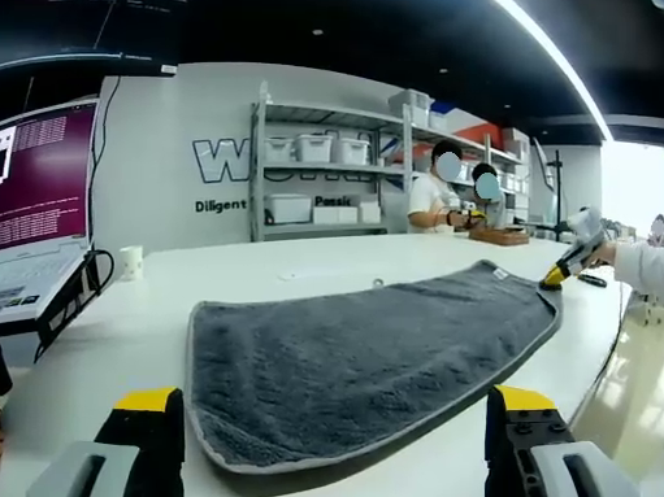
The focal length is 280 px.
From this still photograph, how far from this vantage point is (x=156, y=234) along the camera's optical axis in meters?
2.376

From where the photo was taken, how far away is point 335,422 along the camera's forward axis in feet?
0.607

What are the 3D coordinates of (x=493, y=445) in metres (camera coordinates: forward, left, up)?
(0.069, -0.060, -0.071)

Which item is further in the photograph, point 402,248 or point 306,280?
point 402,248

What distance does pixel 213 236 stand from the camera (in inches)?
105.11

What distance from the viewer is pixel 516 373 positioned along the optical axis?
0.789 feet

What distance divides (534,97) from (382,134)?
2653 mm

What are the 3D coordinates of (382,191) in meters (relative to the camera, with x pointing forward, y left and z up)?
(3.351, -0.627, 0.716)

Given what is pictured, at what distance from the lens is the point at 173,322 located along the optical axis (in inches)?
14.82

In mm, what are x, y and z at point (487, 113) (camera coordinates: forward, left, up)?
(3797, -2668, 2391)

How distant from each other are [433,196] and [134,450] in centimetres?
181.4

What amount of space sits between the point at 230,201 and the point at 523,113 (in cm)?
479.1

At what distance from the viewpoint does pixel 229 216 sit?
8.880ft

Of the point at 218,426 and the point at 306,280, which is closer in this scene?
the point at 218,426

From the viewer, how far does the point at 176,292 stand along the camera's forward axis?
516 millimetres

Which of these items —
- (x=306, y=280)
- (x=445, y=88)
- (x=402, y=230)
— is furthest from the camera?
(x=445, y=88)

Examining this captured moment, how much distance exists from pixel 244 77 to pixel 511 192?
13.240ft

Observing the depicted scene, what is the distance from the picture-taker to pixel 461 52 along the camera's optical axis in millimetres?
2301

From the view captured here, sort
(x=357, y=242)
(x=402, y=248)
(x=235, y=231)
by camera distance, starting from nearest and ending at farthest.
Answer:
(x=402, y=248) → (x=357, y=242) → (x=235, y=231)

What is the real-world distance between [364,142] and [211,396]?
8.561 feet

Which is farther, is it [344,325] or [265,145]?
[265,145]

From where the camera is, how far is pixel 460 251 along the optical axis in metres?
1.002

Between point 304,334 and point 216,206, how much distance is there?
262.2cm
